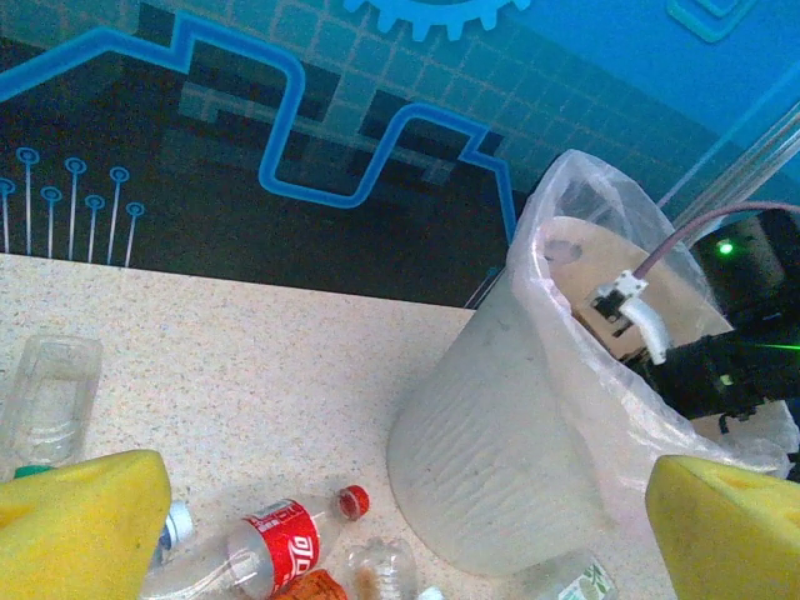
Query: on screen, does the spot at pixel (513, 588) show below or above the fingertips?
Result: Below.
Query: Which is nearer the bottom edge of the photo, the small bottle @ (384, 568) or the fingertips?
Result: The small bottle @ (384, 568).
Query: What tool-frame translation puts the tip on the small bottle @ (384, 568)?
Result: Left 19 mm, down 332 mm, forward 204 mm.
